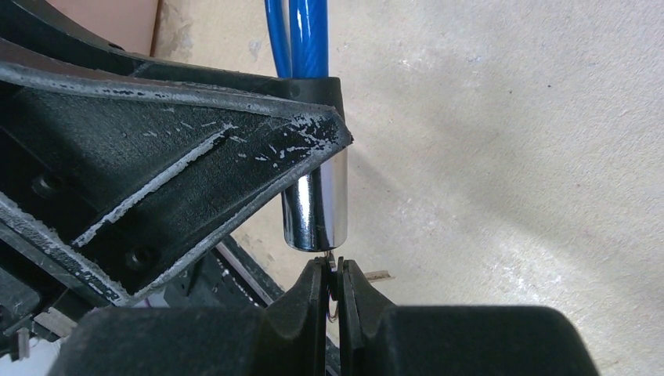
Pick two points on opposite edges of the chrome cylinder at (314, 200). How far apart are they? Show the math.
True size ≈ 2.3 cm
Endpoints: (282, 200), (347, 200)
Size in the image = 347 − 282 = 65 px
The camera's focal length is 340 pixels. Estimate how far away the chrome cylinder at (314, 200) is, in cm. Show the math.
Depth = focal length × true size / size in the image = 340 × 2.3 / 65 = 12.0 cm
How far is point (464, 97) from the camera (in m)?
0.196
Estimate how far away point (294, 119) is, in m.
0.097
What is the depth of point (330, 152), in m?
0.102
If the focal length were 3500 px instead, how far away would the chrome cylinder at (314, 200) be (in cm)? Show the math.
Depth = focal length × true size / size in the image = 3500 × 2.3 / 65 = 123.8 cm
